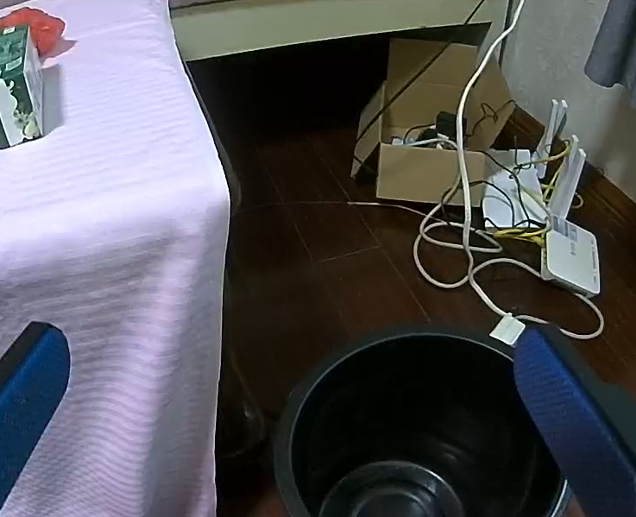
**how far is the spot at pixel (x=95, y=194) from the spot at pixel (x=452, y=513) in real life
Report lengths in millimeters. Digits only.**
530

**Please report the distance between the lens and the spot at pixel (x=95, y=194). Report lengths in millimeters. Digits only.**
292

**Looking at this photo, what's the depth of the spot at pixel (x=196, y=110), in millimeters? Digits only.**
359

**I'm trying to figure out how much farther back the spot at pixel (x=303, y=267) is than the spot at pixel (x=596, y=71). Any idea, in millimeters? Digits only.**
213

